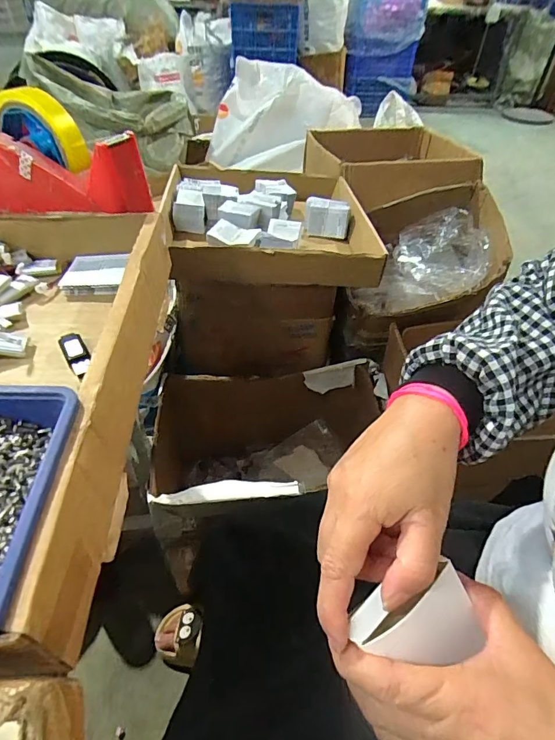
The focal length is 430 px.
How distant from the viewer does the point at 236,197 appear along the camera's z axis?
2.557 feet

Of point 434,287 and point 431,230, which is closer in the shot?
point 434,287

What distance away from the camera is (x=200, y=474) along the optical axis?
100.6cm

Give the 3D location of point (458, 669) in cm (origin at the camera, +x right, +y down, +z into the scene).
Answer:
(9.3, 15.4, 22.1)

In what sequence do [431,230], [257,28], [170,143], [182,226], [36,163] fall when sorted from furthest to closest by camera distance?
[257,28] → [170,143] → [431,230] → [182,226] → [36,163]

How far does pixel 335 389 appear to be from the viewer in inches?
35.58

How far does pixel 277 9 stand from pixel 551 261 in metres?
2.526

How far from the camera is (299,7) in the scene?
7.058 ft

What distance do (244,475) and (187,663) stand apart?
36.4 cm

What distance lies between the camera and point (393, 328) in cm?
79.4

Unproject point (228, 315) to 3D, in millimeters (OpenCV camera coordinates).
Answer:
(-92, -103, 813)

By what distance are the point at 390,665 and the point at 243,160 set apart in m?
1.398

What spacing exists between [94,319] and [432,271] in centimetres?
63.5

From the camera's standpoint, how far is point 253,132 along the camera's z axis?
1306 millimetres

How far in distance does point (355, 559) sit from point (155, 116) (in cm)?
124.2

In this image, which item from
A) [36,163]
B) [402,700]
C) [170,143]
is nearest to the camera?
[402,700]

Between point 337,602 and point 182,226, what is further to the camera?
point 182,226

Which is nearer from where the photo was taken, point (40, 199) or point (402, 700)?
point (402, 700)

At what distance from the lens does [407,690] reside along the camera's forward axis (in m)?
0.214

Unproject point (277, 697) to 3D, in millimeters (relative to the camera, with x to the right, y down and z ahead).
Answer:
(0, 286, 374)

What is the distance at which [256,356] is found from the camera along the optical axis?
899mm

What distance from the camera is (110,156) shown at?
0.370 meters

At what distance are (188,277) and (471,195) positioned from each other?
2.044 ft
